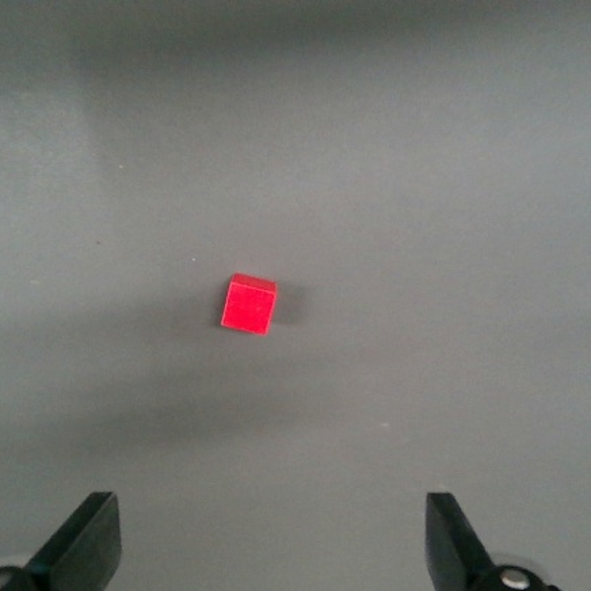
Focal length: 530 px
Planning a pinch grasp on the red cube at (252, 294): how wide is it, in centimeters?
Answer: Approx. 3.6cm.
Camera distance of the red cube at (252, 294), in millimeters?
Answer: Approx. 395mm.
